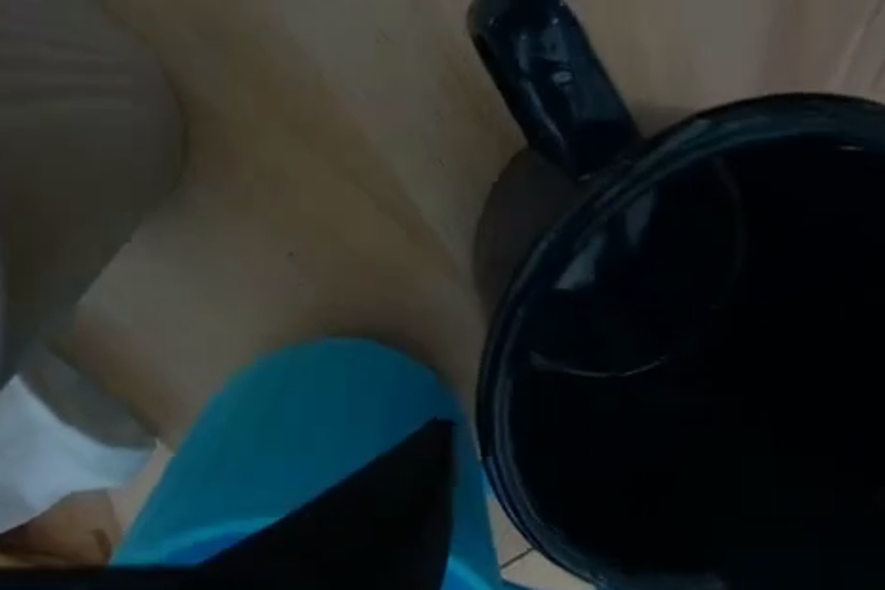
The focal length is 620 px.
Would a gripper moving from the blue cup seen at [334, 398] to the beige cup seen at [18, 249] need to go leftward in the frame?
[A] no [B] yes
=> B
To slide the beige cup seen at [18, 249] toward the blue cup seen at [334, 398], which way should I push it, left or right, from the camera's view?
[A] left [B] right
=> B
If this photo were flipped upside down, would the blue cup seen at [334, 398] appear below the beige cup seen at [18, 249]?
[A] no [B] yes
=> A
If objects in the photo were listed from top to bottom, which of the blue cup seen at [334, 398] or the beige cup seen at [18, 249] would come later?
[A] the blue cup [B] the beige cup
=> A
